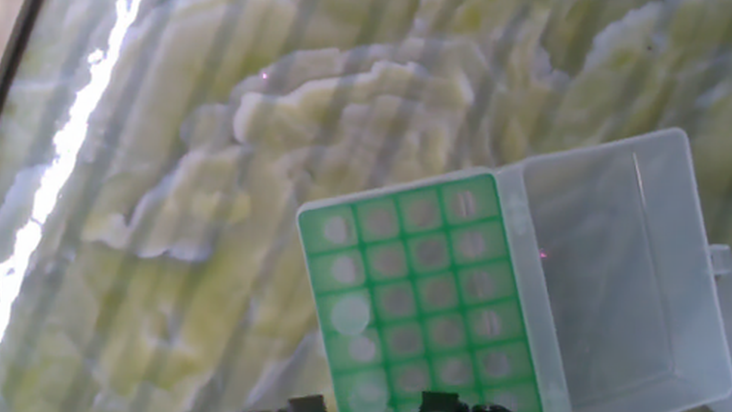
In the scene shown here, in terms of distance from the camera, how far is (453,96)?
405 millimetres

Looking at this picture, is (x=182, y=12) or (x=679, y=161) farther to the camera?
(x=182, y=12)

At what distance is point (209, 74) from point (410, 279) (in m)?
0.214

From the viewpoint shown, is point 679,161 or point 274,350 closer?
point 679,161

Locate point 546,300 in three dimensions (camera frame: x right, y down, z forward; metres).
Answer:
(0.077, 0.040, 0.282)

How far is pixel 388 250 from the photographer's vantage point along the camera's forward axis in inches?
10.77

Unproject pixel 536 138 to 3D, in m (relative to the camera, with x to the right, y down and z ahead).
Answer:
(0.103, -0.041, 0.402)

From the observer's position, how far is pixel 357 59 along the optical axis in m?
0.409

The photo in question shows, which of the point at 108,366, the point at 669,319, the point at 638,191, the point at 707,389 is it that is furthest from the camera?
the point at 108,366

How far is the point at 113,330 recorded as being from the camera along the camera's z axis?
424 millimetres

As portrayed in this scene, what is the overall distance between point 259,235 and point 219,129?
70 millimetres

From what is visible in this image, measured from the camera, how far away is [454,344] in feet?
0.894

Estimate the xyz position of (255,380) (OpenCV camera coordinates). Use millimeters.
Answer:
(-69, 109, 418)

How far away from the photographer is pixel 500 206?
0.892ft

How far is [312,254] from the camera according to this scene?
27.5 centimetres

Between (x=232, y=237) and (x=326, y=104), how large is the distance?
10.0 centimetres

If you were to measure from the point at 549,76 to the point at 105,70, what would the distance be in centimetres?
27.1

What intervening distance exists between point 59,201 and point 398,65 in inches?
8.92

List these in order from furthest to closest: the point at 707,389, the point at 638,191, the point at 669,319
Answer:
the point at 638,191
the point at 669,319
the point at 707,389

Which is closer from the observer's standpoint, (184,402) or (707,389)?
(707,389)

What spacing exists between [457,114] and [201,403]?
24.0 centimetres

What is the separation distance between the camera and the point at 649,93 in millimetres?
397

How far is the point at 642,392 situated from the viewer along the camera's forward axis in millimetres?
316
